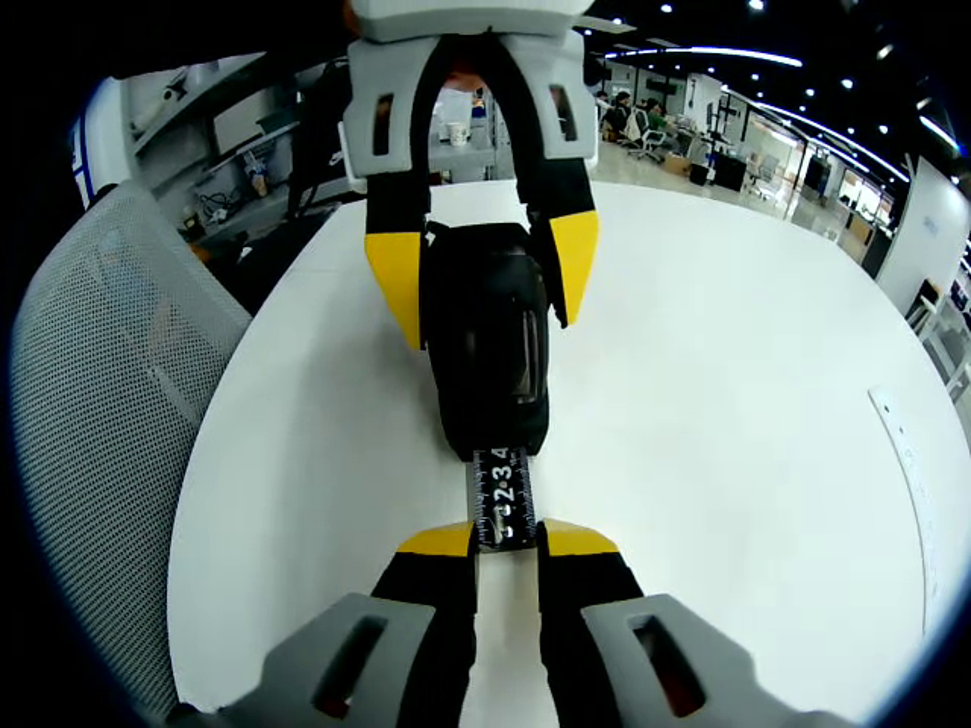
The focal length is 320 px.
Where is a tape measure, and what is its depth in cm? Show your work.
Location: (501, 469)
Edge pixels: (476, 501), (531, 496)
Size in pixels = sqrt((531 - 476)**2 + (501 - 496)**2) = 55 px
Physical size ~ 2.1 cm
Depth = focal length * physical size / size in pixels = 320 * 2.1 / 55 = 12.2 cm
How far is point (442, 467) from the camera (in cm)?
14.5
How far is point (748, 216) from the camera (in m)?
0.411
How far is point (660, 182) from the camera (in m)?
2.766
